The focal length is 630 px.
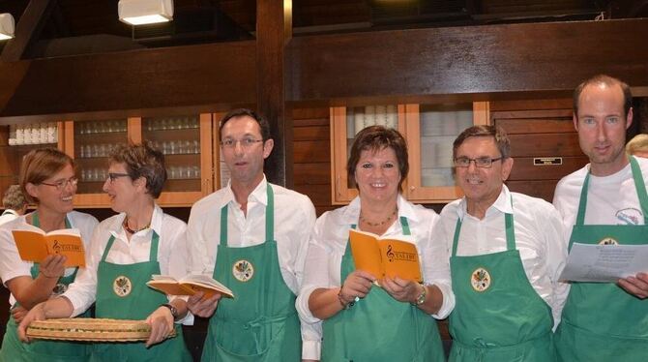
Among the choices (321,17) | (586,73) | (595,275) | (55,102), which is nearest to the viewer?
(595,275)

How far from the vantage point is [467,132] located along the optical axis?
219 centimetres

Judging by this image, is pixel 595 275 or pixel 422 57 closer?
pixel 595 275

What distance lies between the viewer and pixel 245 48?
281 centimetres

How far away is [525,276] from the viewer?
2.07 metres

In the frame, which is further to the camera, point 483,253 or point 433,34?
point 433,34

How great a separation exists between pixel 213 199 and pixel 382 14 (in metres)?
2.66

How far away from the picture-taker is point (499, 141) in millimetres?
2158

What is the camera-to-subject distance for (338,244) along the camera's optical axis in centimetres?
218

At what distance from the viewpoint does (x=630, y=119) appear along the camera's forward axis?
2154 mm

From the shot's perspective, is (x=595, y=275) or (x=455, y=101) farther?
(x=455, y=101)

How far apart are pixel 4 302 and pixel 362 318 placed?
2.45 meters

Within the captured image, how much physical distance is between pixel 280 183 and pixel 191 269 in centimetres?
57

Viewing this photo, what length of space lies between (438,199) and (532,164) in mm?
792

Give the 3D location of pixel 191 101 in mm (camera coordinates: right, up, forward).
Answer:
(-614, 369, 2906)

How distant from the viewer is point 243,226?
7.77 ft

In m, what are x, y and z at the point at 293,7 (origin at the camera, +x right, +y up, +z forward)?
(-0.27, 1.52, 5.52)

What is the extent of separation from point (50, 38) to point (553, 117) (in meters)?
4.77

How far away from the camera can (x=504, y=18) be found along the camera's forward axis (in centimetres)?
477

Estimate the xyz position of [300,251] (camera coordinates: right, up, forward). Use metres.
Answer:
(-0.09, -0.26, 2.33)

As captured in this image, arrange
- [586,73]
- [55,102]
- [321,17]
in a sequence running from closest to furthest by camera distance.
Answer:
[586,73]
[55,102]
[321,17]

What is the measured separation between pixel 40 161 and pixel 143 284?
81cm

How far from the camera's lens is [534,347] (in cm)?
207
